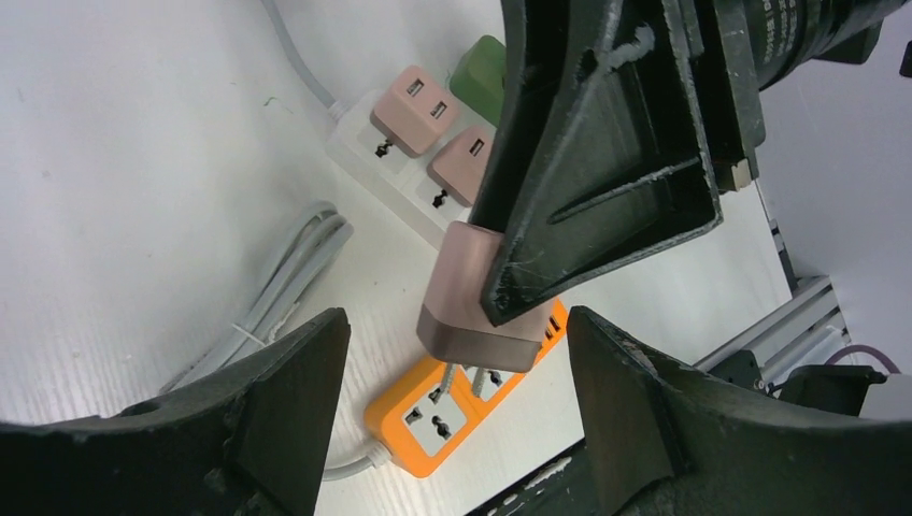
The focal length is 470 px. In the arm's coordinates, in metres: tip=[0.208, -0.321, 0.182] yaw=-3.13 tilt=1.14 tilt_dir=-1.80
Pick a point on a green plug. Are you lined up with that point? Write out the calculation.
Green plug: pixel (476, 81)
Going straight down, the gripper lands at: (457, 317)
Offset right in the image: about 0.086 m
Offset up in the image: about 0.187 m
Image right, in the arm's axes = (cos(yaw), sin(yaw)) = (cos(-3.13), sin(-3.13)) = (-1.000, -0.012)
Image up, in the arm's axes = (-sin(yaw), cos(yaw)) = (0.012, -1.000)
Move = offset right * image right + offset up * image up = 0.086 * (-1.000, -0.012) + 0.187 * (0.012, -1.000) = (-0.084, -0.188) m
Target = tip + move = (0.208, -0.321) + (-0.084, -0.188) = (0.124, -0.509) m
Length of the move = sqrt((-0.084)^2 + (-0.188)^2) = 0.206 m
Lined up (within 0.02 m)? 0.206 >= 0.02, so no
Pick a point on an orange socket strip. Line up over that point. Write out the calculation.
Orange socket strip: pixel (419, 419)
Going straight down, the gripper lands at: (457, 317)
Offset right in the image: about 0.046 m (as if seen from straight overhead; perspective puts the point's pixel left of the landing spot)
Offset up in the image: about -0.051 m
Image right, in the arm's axes = (cos(yaw), sin(yaw)) = (cos(-3.13), sin(-3.13)) = (-1.000, -0.012)
Image up, in the arm's axes = (-sin(yaw), cos(yaw)) = (0.012, -1.000)
Move = offset right * image right + offset up * image up = 0.046 * (-1.000, -0.012) + (-0.051) * (0.012, -1.000) = (-0.047, 0.050) m
Target = tip + move = (0.208, -0.321) + (-0.047, 0.050) = (0.161, -0.271) m
Length of the move = sqrt((-0.047)^2 + 0.050^2) = 0.069 m
Lined up already (within 0.02 m)? 0.069 >= 0.02, so no
